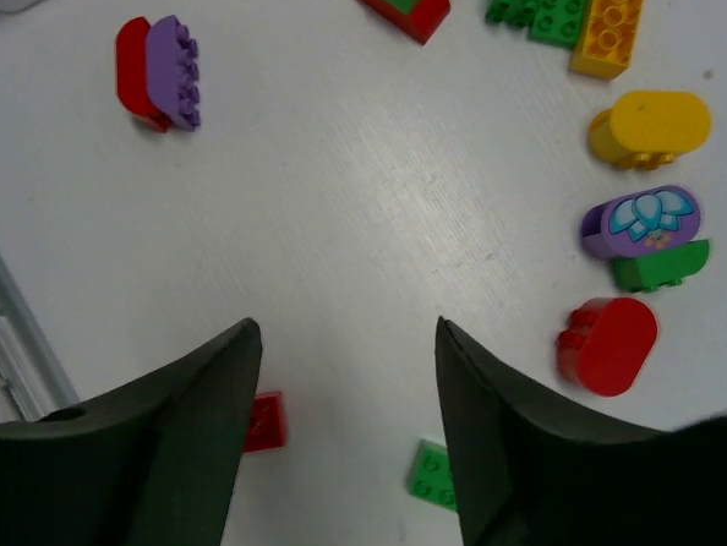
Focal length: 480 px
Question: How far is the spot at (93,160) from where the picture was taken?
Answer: About 32.6cm.

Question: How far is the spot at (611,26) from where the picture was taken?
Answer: About 30.7cm.

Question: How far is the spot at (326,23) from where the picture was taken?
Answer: About 32.8cm.

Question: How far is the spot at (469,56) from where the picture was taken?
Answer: About 32.7cm.

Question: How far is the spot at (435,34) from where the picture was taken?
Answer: About 32.7cm.

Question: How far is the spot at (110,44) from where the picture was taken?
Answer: About 32.9cm.

